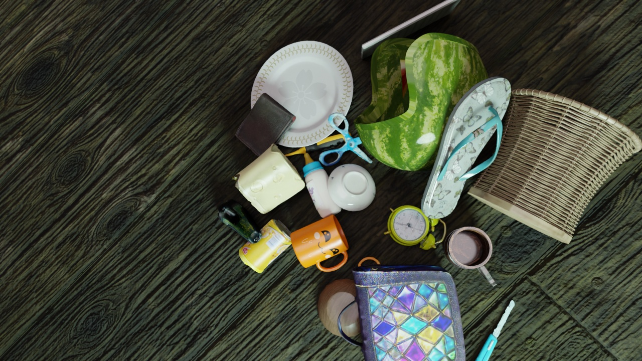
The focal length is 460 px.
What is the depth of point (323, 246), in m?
0.905
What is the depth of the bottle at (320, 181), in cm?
97.1
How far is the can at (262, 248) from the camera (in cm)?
96.6
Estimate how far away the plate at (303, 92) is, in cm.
101.6
